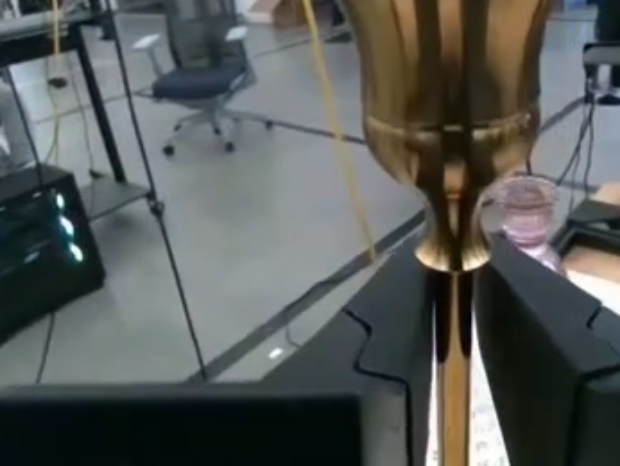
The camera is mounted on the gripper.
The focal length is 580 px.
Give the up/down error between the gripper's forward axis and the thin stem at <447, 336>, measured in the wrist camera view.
Down by 6 millimetres
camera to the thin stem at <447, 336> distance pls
97 millimetres
